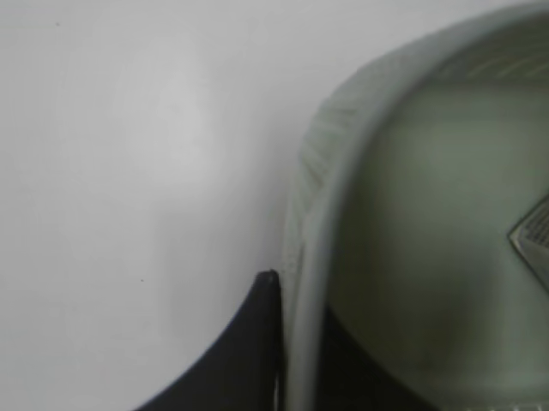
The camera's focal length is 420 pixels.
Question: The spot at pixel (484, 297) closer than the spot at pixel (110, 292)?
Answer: Yes

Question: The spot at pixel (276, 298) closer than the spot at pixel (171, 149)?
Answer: Yes

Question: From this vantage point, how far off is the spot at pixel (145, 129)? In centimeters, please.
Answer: 22.1

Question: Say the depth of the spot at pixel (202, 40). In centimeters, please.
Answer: 21.5

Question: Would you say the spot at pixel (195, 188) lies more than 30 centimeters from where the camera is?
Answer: No

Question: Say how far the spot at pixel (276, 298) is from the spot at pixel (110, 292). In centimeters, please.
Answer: 16.2

